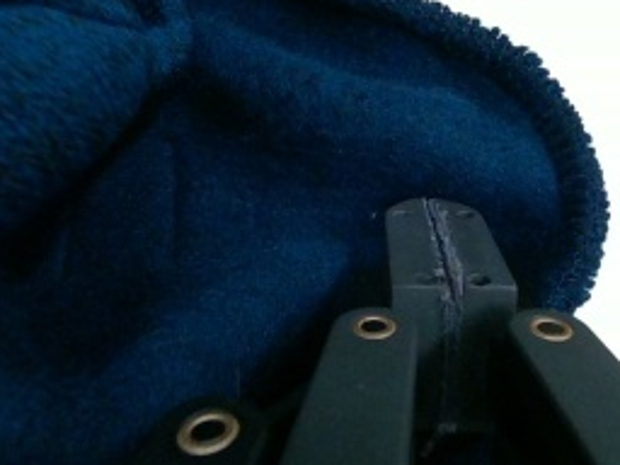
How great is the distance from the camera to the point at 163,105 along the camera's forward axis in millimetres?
107

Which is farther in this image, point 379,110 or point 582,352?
point 379,110

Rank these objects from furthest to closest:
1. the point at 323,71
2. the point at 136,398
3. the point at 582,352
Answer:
the point at 323,71 → the point at 136,398 → the point at 582,352

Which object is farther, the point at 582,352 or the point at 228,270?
the point at 228,270

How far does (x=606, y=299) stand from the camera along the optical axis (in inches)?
4.57

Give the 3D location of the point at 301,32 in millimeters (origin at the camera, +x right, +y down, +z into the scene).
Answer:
(-2, -44, 115)

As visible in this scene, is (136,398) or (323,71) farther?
(323,71)

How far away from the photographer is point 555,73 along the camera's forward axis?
134 mm

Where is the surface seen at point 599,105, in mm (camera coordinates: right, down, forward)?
(79, -35, 132)

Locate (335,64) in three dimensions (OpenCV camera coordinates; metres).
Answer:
(0.006, -0.036, 0.110)

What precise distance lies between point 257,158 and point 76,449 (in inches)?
2.15

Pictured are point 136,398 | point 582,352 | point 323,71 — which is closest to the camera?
point 582,352

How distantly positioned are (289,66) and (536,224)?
0.06m

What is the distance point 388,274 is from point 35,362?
0.185 feet

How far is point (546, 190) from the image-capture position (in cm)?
9.6

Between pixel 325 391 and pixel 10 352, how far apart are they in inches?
2.17

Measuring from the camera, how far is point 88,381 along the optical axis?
8.6 centimetres

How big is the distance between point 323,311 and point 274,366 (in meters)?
0.01

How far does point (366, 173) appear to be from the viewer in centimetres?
9.9

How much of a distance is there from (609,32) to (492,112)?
0.225ft

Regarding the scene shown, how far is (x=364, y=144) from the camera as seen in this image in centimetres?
9.8

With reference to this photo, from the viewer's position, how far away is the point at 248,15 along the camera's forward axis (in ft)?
0.38

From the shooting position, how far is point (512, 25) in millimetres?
138
